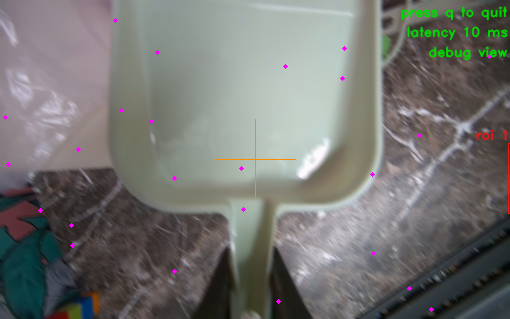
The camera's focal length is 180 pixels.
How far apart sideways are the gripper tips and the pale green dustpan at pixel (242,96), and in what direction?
0.1 inches to the left
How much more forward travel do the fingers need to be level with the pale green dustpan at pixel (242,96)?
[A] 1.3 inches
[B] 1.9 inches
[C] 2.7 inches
A
